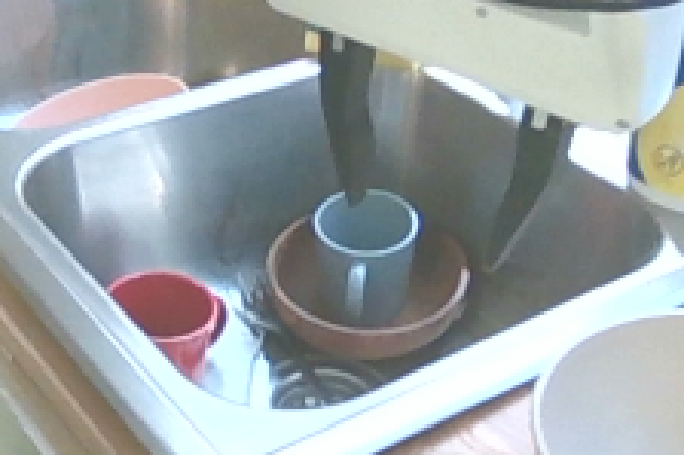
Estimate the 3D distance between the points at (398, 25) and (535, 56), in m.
0.066
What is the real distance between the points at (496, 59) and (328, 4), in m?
0.086
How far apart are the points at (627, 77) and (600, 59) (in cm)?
1.3
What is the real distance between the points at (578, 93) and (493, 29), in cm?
4.4
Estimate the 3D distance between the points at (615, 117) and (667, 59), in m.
0.034
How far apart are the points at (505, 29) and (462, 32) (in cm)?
2.0
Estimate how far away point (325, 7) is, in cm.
54.2
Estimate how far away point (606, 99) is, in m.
0.474
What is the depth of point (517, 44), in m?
0.488
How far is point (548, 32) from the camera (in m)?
0.477
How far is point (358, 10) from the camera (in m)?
0.531
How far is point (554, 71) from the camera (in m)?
0.483
